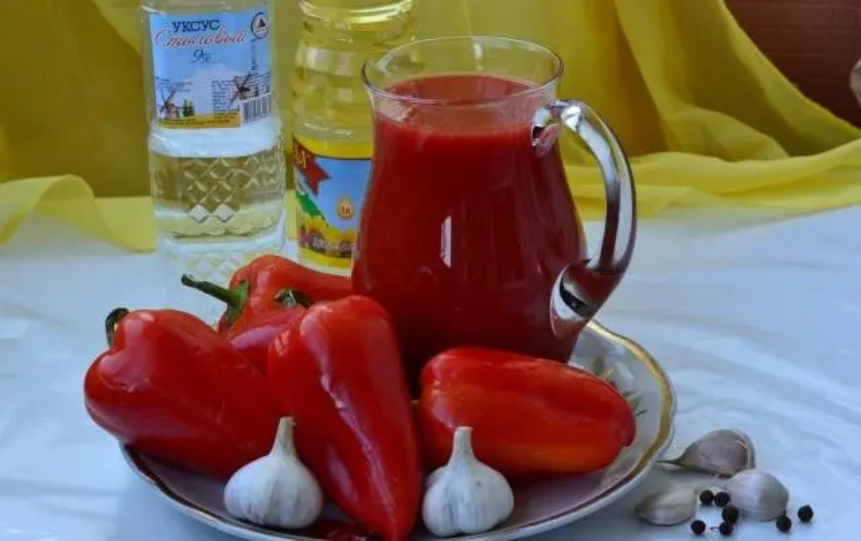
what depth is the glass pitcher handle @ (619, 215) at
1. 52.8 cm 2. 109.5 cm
2. 109.5 cm
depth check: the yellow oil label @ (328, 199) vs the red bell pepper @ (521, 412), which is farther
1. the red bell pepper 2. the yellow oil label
2. the yellow oil label
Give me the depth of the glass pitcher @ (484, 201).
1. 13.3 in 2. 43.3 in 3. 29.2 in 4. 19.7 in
2. 43.3 in
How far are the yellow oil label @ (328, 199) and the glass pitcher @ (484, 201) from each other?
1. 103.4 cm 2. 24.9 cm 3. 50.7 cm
2. 24.9 cm
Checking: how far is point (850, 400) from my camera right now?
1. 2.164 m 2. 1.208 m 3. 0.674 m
2. 1.208 m
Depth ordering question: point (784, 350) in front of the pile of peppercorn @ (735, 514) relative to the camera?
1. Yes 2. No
2. No
